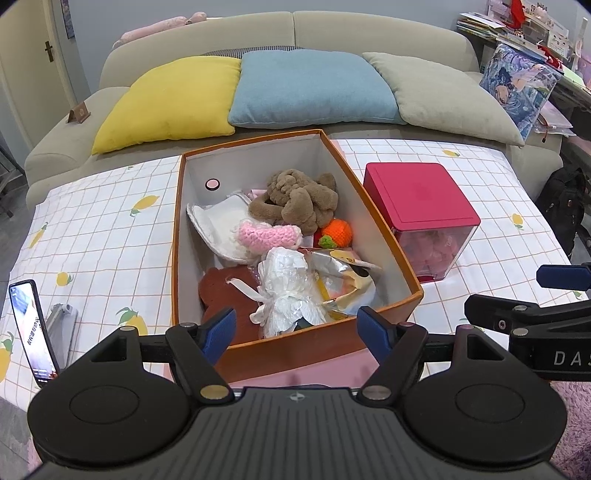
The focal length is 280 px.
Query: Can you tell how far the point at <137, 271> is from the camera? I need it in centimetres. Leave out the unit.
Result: 37.8
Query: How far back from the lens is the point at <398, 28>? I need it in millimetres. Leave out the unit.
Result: 943
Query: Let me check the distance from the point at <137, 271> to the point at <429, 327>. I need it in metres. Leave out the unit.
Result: 0.427
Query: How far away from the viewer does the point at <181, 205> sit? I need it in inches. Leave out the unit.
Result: 12.4
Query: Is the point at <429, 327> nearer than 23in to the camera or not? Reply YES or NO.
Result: YES
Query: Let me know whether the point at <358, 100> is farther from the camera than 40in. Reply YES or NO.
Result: NO
